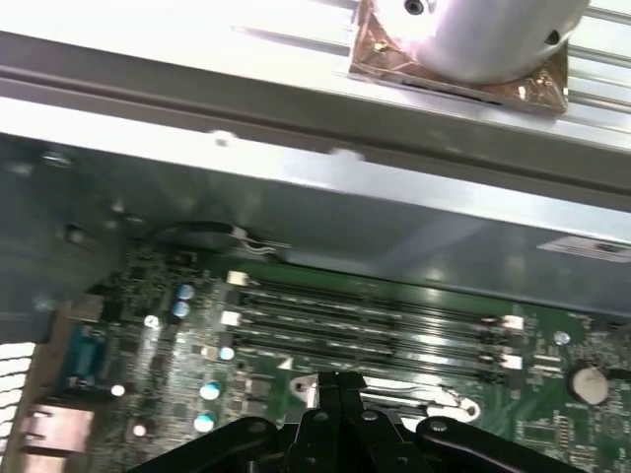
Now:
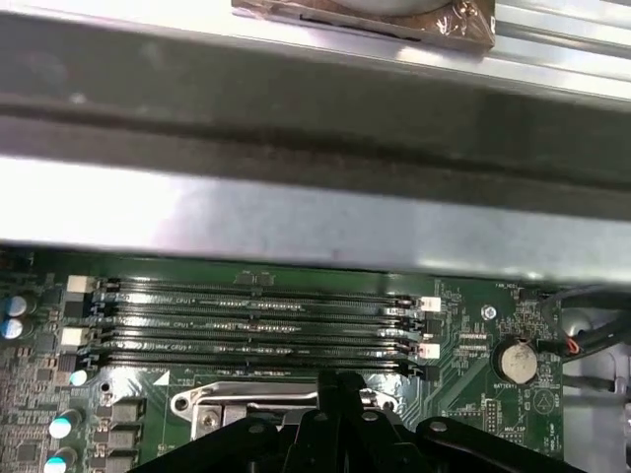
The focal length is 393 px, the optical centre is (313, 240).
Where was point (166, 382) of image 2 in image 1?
[288, 367]
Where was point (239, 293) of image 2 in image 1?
[352, 299]
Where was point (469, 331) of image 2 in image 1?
[544, 353]
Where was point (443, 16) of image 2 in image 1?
[522, 85]
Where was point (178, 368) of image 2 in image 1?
[299, 356]
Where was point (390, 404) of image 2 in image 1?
[472, 409]
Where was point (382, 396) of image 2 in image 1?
[466, 401]
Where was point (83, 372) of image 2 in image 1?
[230, 350]
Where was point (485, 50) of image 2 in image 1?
[558, 114]
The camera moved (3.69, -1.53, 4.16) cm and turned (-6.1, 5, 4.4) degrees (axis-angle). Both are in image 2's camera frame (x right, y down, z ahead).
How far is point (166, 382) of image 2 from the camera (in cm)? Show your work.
In image 1: (288, 367)
Lens distortion: small
With the camera's turn undone = (288, 367) rotated by (6.1, -5, -4.4) degrees = (263, 326)
Shift in x = 263 - 166 = 97 px
Pixels from centre = 263 - 313 = -50 px
Depth = (focal length * move right - pixels from centre * move ahead) / shift = (393 * 3.69 - (-50) * 4.16) / 97 = (1450.17 - (-208)) / 97 = 1658.17 / 97 = 17.1 cm
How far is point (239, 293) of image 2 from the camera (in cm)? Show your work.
In image 1: (352, 299)
Lens distortion: small
With the camera's turn undone = (352, 299) rotated by (6.1, -5, -4.4) degrees = (320, 255)
Shift in x = 320 - 239 = 81 px
Pixels from centre = 320 - 313 = 7 px
Depth = (focal length * move right - pixels from centre * move ahead) / shift = (393 * 3.69 - 7 * 4.16) / 81 = (1450.17 - 29.12) / 81 = 1421.05 / 81 = 17.5 cm
